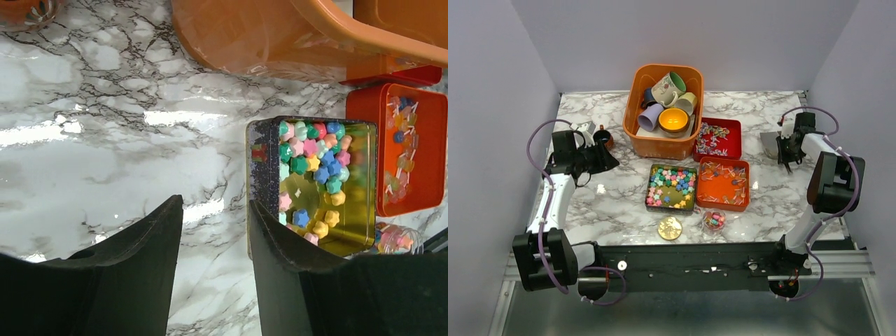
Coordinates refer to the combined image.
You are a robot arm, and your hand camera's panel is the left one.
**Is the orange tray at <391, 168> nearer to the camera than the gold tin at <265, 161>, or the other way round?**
gold tin

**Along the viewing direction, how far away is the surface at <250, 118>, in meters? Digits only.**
0.318

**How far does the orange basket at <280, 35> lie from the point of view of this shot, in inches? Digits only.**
6.9

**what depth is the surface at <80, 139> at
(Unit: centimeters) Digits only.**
23.1

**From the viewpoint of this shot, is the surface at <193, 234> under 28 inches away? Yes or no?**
yes

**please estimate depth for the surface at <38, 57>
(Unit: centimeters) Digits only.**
21.3

